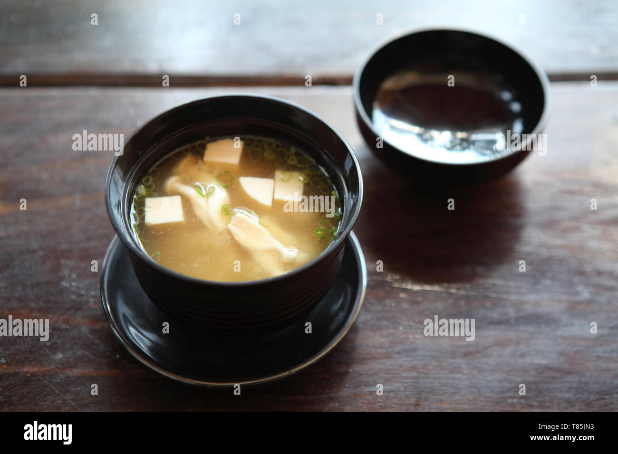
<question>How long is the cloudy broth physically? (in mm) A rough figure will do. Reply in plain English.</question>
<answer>Taking its longest dimension, the cloudy broth measures about 104mm.</answer>
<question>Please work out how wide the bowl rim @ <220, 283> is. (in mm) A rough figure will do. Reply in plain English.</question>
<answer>From the image, the width of the bowl rim @ <220, 283> is estimated at 108mm.</answer>
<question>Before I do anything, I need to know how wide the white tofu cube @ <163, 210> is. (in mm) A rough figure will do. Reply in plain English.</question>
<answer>The white tofu cube @ <163, 210> measures 18mm across.</answer>
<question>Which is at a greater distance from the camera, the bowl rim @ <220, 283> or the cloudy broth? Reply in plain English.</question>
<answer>Seen from the camera, of the bowl rim @ <220, 283> and the cloudy broth the further one is the cloudy broth.</answer>
